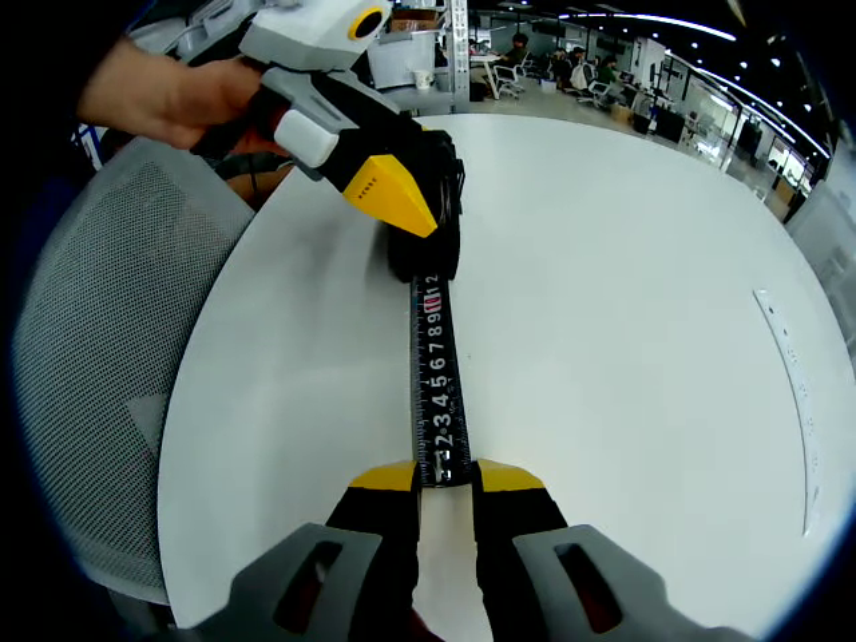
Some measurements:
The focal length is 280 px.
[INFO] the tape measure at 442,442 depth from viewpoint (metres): 0.12
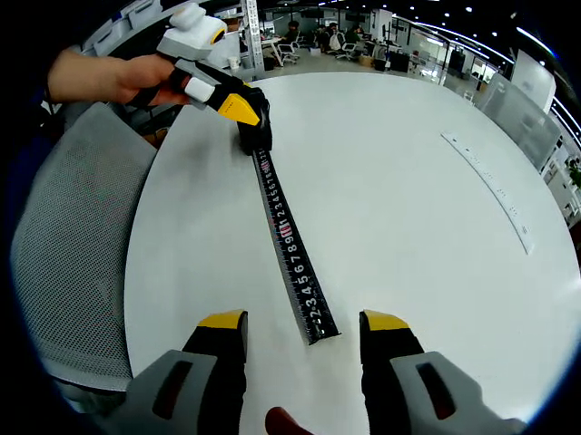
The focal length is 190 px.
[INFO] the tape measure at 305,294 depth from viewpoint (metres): 0.14
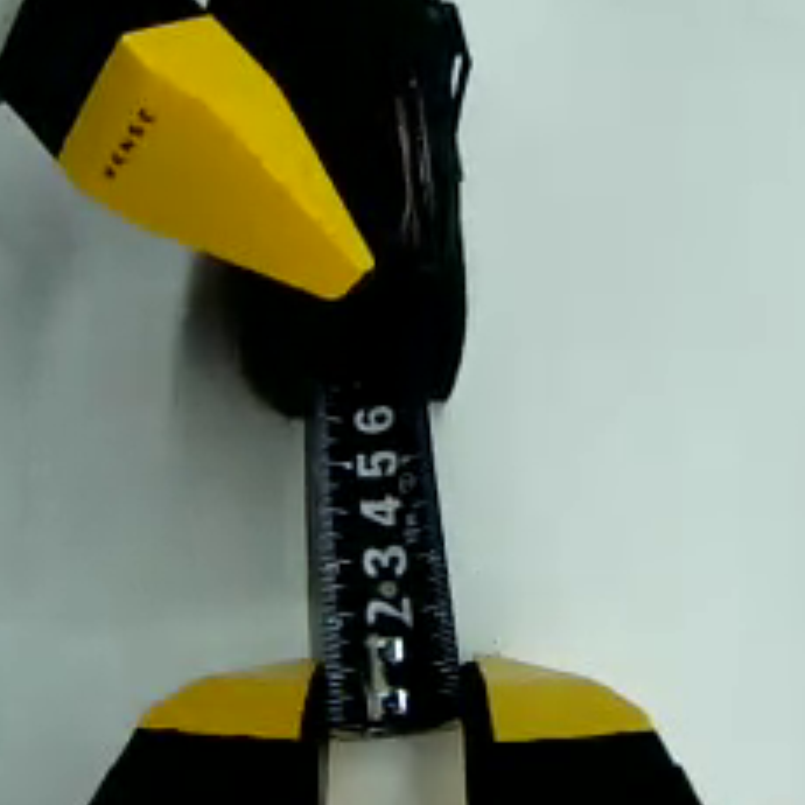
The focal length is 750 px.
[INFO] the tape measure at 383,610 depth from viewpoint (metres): 0.12
